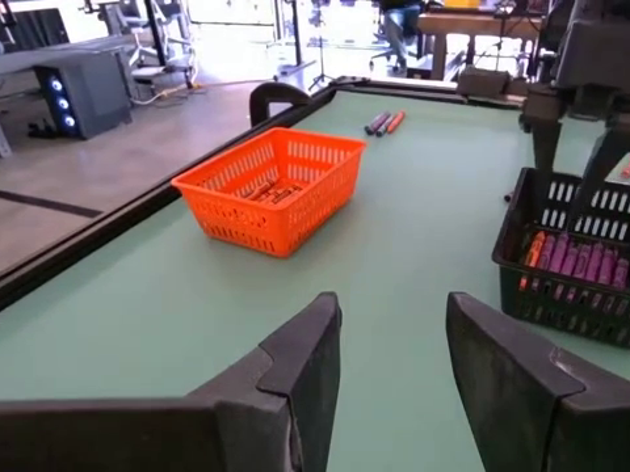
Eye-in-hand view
Q: Which side would I find the orange bin at (305, 161) on relative to my fingers, left or right?
A: I'm going with left.
Q: Checking alignment with the pink-purple crayon at (558, 244): does the arm go left or right?
A: It's right for the pink-purple crayon at (558, 244).
Q: fingers to the black bin at (629, 220) how far
A: 0.34 m away.
Q: I need to line up with the purple crayon at (620, 275). How far sideways?
A: That's 0.20 m to the right.
Q: Would a 0.9 m advance of the TCP along its approach vector fall short of the orange bin at (305, 161)? Yes or no?
A: No
Q: How far does the hand have to reach forward to get level with the pink-purple crayon at (558, 244)?
A: Roughly 0.25 m ahead of the tips.
